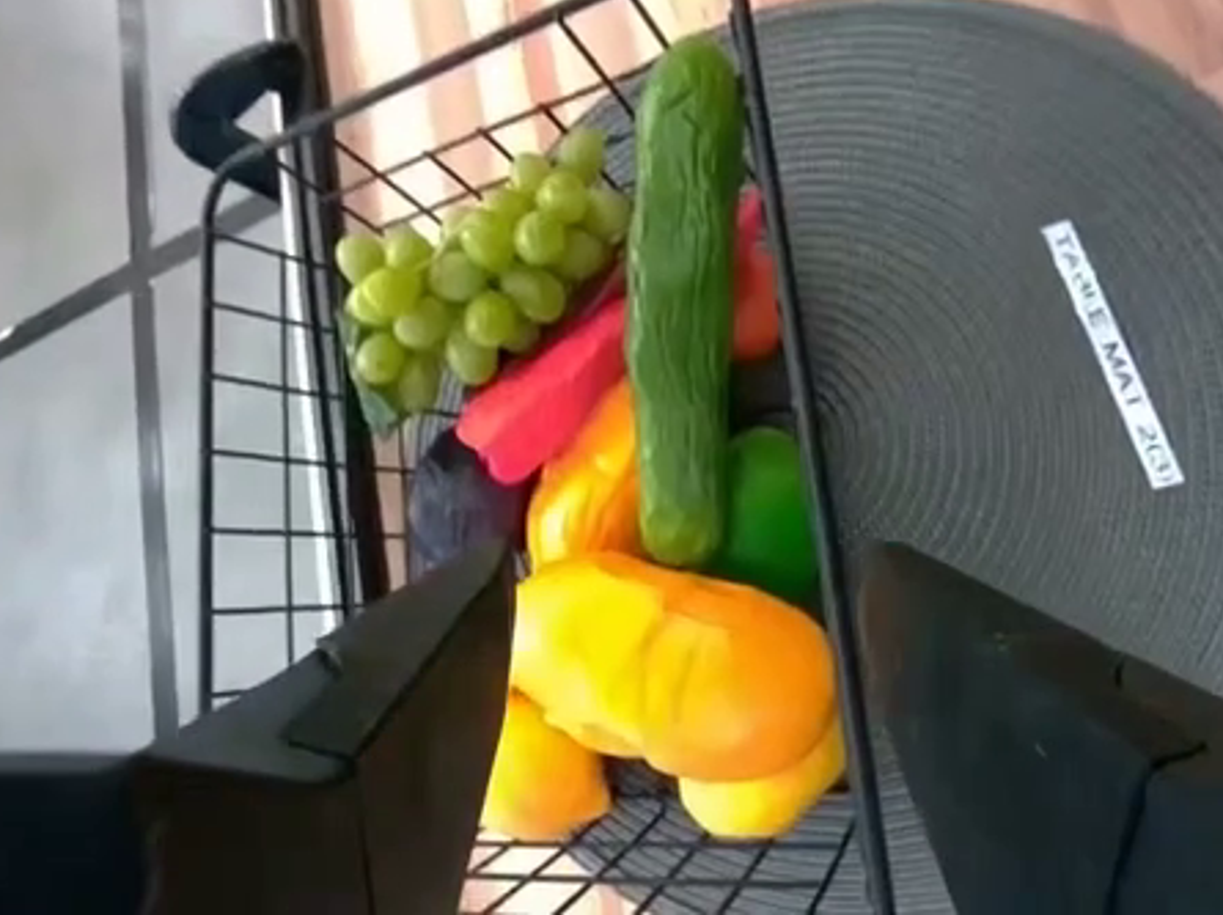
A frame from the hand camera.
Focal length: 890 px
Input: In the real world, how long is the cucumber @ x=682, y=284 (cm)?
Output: 16.4
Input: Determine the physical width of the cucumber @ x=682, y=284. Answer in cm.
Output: 3.2
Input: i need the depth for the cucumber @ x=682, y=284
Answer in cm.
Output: 27.2
